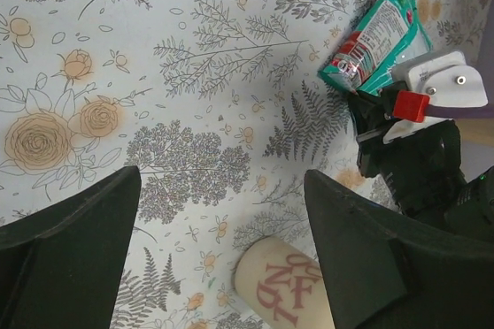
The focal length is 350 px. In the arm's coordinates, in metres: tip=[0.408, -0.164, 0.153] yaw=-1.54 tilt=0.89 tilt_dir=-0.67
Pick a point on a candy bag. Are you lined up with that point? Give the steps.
Candy bag: pixel (389, 37)
Going straight down, the gripper lands at: (109, 124)
Gap right in the picture: about 0.310 m
Gap up in the picture: about 0.066 m
Picture right, in the arm's axes = (cos(yaw), sin(yaw)) = (cos(-1.54), sin(-1.54)) = (0.031, -1.000)
Picture up, in the arm's axes = (-sin(yaw), cos(yaw)) = (1.000, 0.031)
Move = gap right * picture right + gap up * picture up = 0.310 * (0.031, -1.000) + 0.066 * (1.000, 0.031) = (0.076, -0.308) m
New position = tip + move = (0.408, -0.164) + (0.076, -0.308) = (0.484, -0.472) m
Length of the move = sqrt(0.076^2 + (-0.308)^2) = 0.317 m
Lined up (within 0.02 m)? 0.317 >= 0.02, so no
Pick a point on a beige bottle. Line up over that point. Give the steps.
Beige bottle: pixel (279, 280)
Going straight down, the gripper lands at: (109, 124)
Gap right in the picture: about 0.130 m
Gap up in the picture: about -0.158 m
Picture right, in the arm's axes = (cos(yaw), sin(yaw)) = (cos(-1.54), sin(-1.54)) = (0.031, -1.000)
Picture up, in the arm's axes = (-sin(yaw), cos(yaw)) = (1.000, 0.031)
Move = gap right * picture right + gap up * picture up = 0.130 * (0.031, -1.000) + (-0.158) * (1.000, 0.031) = (-0.154, -0.135) m
New position = tip + move = (0.408, -0.164) + (-0.154, -0.135) = (0.254, -0.299) m
Length of the move = sqrt((-0.154)^2 + (-0.135)^2) = 0.205 m
Lined up before moving (within 0.02 m)? 0.205 >= 0.02, so no
